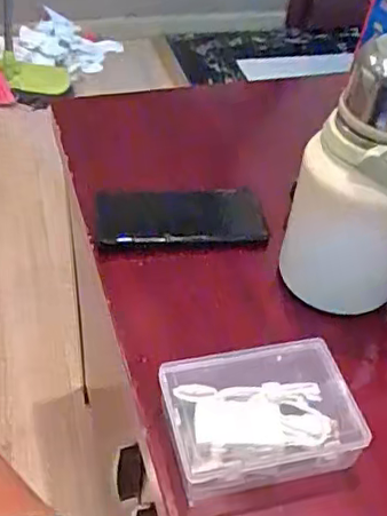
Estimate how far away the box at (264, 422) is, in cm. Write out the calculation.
Edges: (171, 438), (351, 393)
Physical span: about 13.4 cm
Span in the image = sqrt((351 - 171)^2 + (438 - 393)^2) = 186 px
Focal length: about 650 px
Distance from the camera = focal length * physical span / span in the image = 650 * 13.4 / 186 = 46.8 cm
